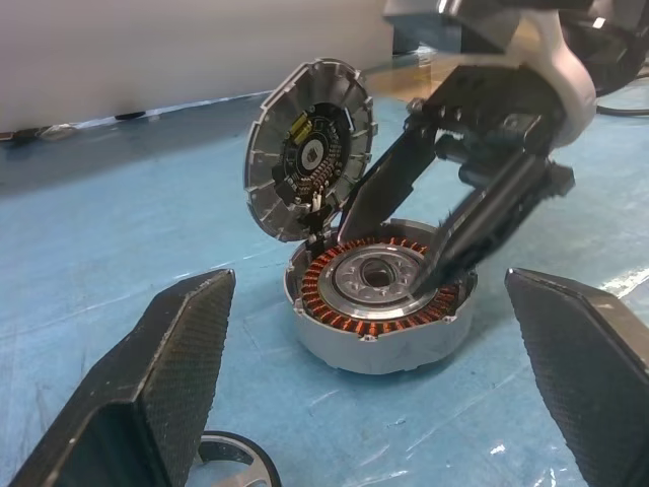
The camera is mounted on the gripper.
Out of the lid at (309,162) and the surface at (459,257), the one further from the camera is the lid at (309,162).
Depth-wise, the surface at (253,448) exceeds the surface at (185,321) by 64 mm.
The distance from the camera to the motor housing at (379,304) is 181 mm.
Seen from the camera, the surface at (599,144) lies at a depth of 354 mm.
